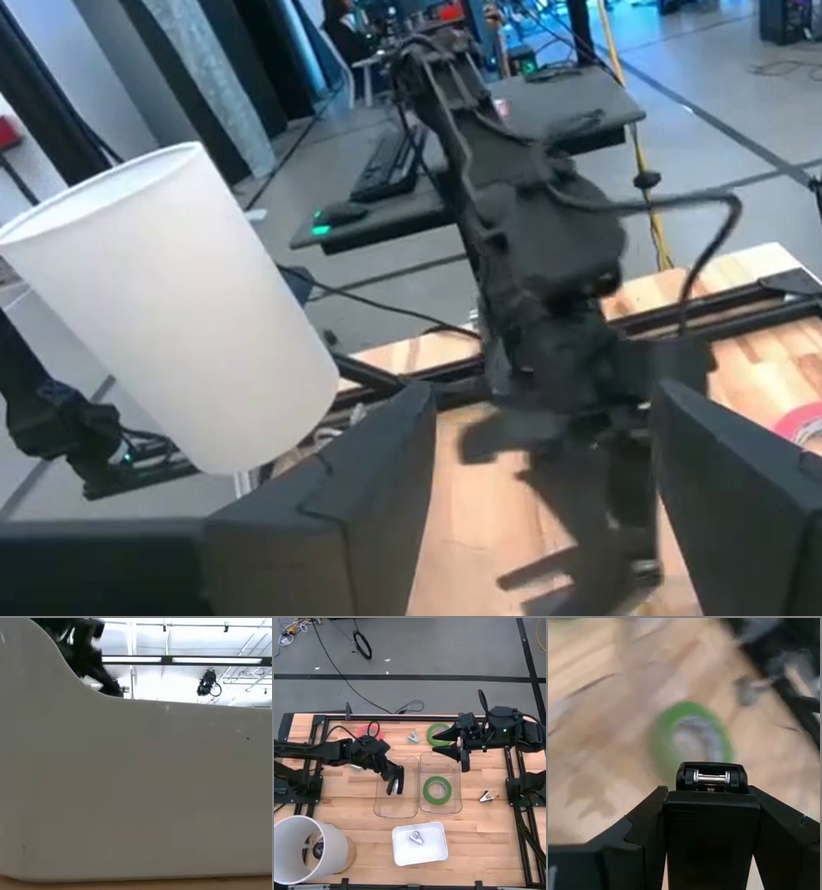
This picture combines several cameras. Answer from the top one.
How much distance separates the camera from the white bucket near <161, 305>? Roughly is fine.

40cm or so.

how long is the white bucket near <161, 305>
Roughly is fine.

It's about 28cm long.

